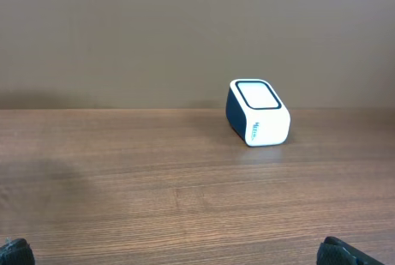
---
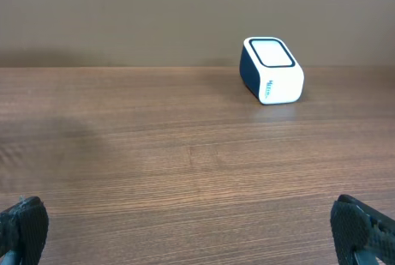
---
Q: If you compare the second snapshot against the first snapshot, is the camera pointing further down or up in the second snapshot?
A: Down
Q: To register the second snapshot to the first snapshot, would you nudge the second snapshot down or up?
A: Down
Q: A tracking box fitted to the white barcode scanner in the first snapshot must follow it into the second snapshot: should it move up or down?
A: Up
